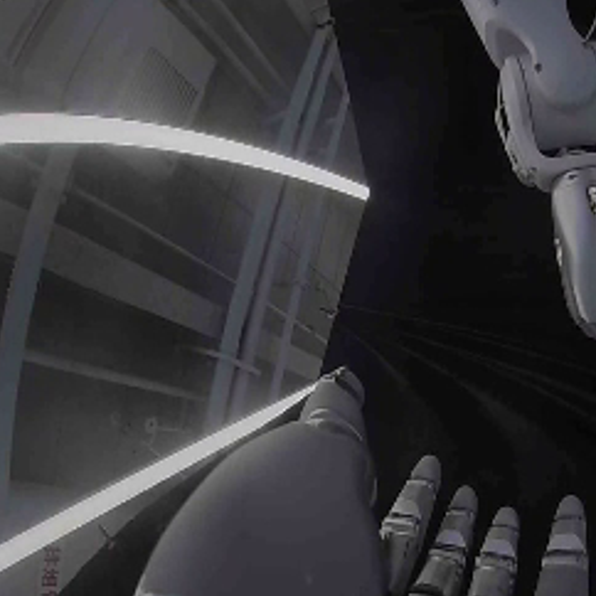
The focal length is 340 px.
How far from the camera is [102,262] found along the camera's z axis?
7.137 feet

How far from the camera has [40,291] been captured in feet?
6.290

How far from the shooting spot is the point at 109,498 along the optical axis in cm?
134.1

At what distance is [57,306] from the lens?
200.4 cm

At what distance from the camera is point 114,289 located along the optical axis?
2.228m
